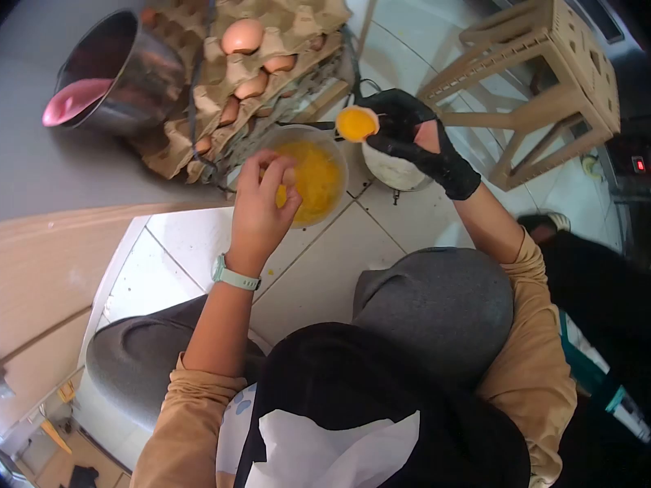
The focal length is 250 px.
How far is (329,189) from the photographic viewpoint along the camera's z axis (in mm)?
451

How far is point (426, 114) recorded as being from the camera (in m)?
0.223

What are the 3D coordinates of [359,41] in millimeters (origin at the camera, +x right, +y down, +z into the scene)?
(53, -294, 274)

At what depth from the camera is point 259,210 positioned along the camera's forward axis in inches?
10.17

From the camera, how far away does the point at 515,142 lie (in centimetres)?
36.4

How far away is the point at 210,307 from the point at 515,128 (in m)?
0.568

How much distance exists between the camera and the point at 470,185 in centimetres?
24.5

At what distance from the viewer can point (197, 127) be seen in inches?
9.30

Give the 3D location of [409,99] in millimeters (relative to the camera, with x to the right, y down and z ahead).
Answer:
(90, -152, 222)

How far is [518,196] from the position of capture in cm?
53.6

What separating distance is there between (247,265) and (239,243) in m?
0.026

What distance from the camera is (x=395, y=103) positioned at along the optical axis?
0.739 ft

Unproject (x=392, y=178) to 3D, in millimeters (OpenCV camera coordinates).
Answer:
(139, -135, 494)

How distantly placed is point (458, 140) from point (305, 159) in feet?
1.262

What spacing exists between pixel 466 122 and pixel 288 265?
497 millimetres

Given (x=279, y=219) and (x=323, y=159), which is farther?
(x=323, y=159)

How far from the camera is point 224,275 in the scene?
265mm

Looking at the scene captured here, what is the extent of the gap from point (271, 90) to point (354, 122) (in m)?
0.123

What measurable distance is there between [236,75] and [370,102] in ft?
0.491
